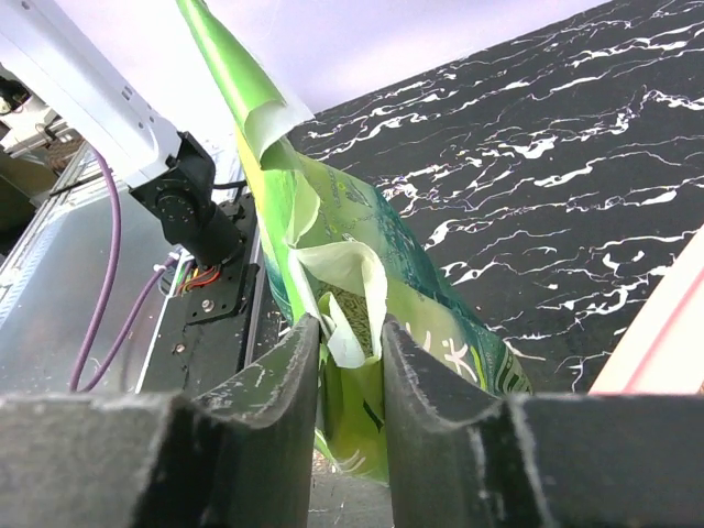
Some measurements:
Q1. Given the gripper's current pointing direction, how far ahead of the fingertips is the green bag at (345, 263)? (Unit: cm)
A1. 1.2

